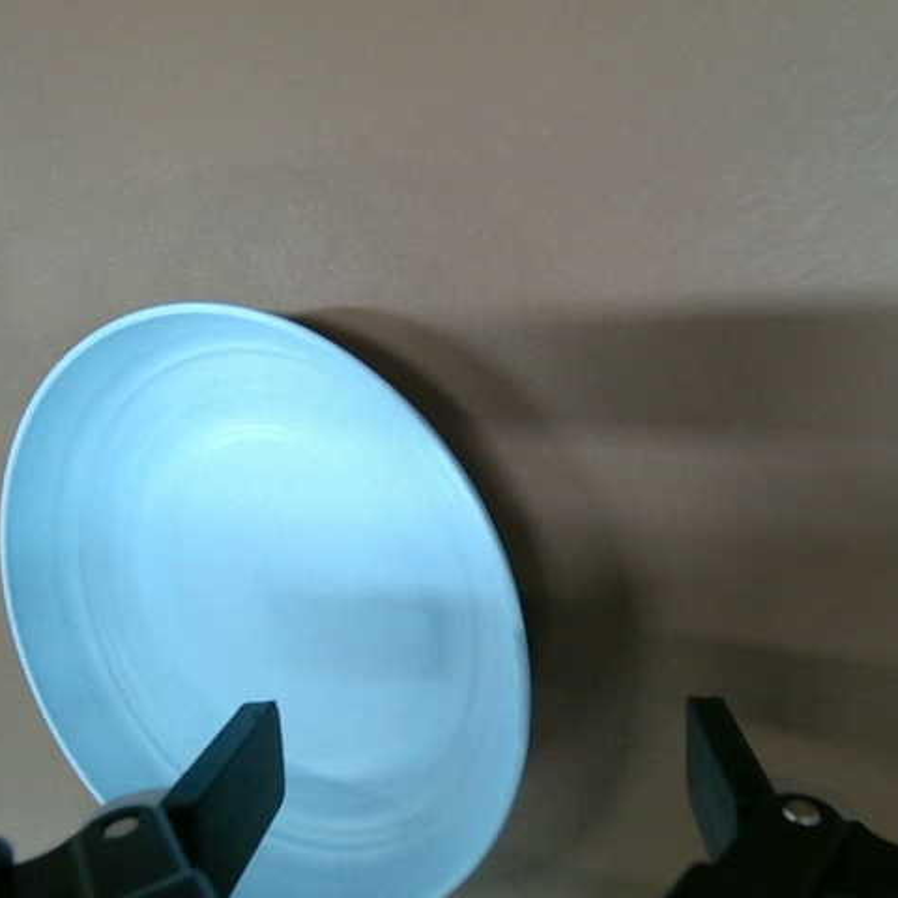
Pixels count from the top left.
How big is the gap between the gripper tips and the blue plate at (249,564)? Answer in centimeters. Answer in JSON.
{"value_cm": 12}
